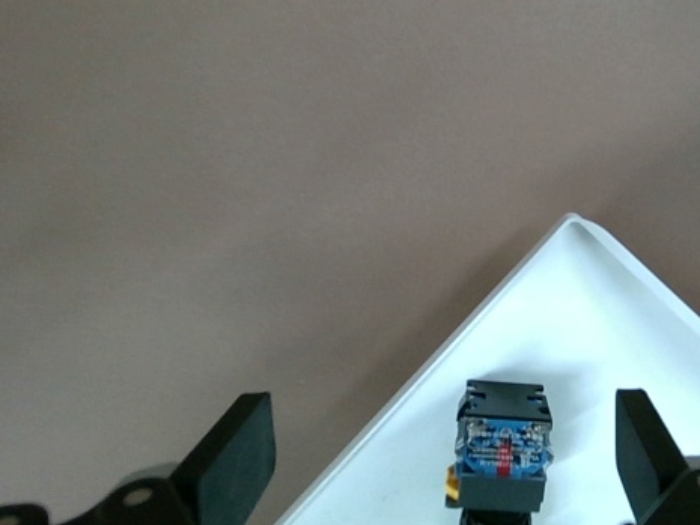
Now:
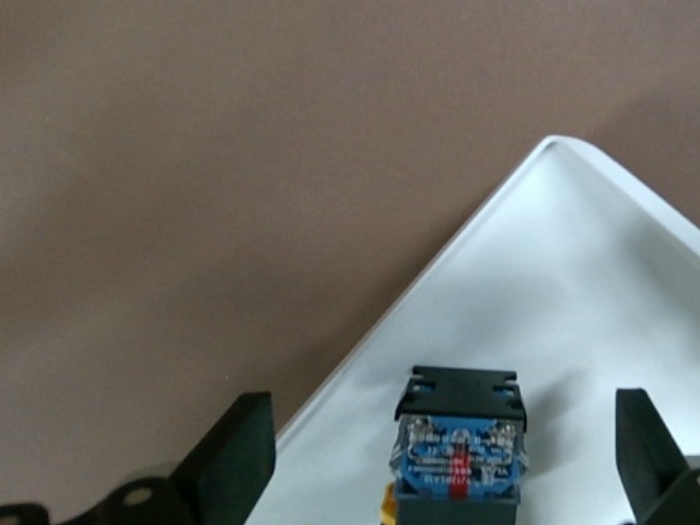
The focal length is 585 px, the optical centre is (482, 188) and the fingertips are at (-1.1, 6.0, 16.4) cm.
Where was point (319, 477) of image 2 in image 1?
[395, 461]
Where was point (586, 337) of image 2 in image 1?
[597, 359]
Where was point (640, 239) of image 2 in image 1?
[636, 290]
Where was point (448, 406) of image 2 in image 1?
[496, 411]
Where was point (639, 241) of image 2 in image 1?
[635, 291]
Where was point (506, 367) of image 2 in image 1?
[536, 382]
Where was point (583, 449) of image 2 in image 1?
[593, 441]
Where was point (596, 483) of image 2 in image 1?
[603, 467]
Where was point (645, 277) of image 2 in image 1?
[639, 317]
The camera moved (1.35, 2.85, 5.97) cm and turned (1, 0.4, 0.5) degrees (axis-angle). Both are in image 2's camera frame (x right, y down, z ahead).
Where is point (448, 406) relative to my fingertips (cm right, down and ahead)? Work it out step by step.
Match in image 1: (496, 411)
Lens distortion: small
With the camera's turn undone = (496, 411) rotated by (-1, -0.4, -0.5) degrees = (494, 423)
Shift in x = 494 - 448 = 46 px
Pixels from centre = 494 - 482 = 12 px
Depth = (focal length * move right - pixels from centre * move ahead) / shift = (585 * 1.35 - 12 * 5.97) / 46 = (789.75 - 71.64) / 46 = 718.11 / 46 = 15.6 cm
Right of the camera = (x - centre x) * depth / focal length = (448 - 482) * 15.6 / 585 = -0.9 cm
Down from the camera = (y - centre y) * depth / focal length = (406 - 188) * 15.6 / 585 = 5.8 cm
Offset = (right, down, depth) - fingertips = (-0.9, 5.8, 15.6) - (-1.1, 6.0, 16.4) = (0.2, -0.2, -0.8) cm
Between the fingers? yes
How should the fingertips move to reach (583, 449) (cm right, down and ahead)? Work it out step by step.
Match in image 1: (593, 441)
Lens distortion: small
With the camera's turn undone = (593, 441) rotated by (-1, -0.4, -0.5) degrees = (592, 452)
Shift in x = 592 - 583 = 9 px, too small to triangulate
Depth by eye ~ 19.6 cm
Right of the camera = (x - centre x) * depth / focal length = (583 - 482) * 19.6 / 585 = 3.4 cm
Down from the camera = (y - centre y) * depth / focal length = (449 - 188) * 19.6 / 585 = 8.7 cm
Offset = (right, down, depth) - fingertips = (3.4, 8.7, 19.6) - (-1.1, 6.0, 16.4) = (4.5, 2.7, 3.2) cm
Between the fingers? no
